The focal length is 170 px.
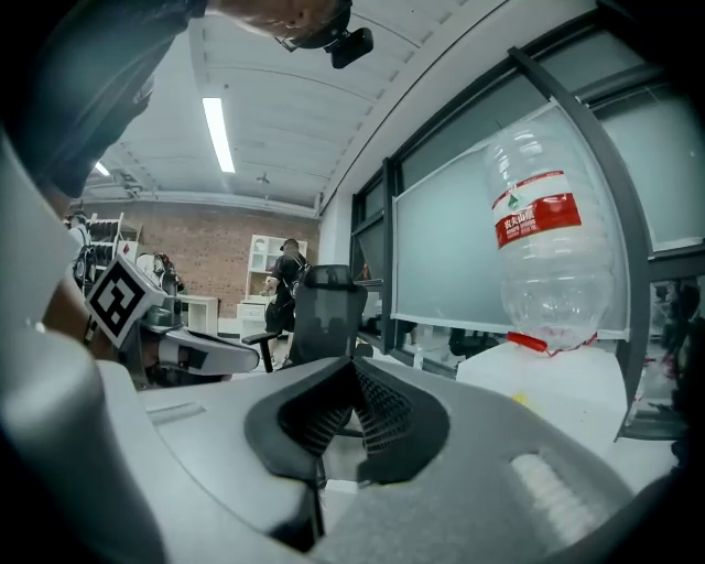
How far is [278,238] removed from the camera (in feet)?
9.717

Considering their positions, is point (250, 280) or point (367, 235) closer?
point (367, 235)

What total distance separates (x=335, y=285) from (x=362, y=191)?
5.788 ft

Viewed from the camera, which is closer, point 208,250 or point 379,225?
point 379,225

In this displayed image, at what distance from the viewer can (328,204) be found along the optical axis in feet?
9.494

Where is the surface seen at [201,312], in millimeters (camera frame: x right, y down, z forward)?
(-2304, 538, 1982)

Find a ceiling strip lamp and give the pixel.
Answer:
(220,134)

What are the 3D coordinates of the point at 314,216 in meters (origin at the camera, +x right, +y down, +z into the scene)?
(-0.744, -1.156, 3.048)

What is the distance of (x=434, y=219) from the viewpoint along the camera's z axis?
1211 mm

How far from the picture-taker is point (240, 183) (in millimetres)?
2321

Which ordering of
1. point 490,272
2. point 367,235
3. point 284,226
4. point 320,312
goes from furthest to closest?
point 284,226 → point 367,235 → point 320,312 → point 490,272

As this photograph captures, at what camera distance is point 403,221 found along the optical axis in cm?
155.7

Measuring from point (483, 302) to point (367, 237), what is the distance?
161.2 centimetres

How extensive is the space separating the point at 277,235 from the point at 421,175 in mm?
2664

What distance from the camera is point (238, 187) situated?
2.421 m

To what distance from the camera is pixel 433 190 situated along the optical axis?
1232 mm

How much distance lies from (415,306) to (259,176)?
9.407 ft

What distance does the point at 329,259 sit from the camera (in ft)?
8.081
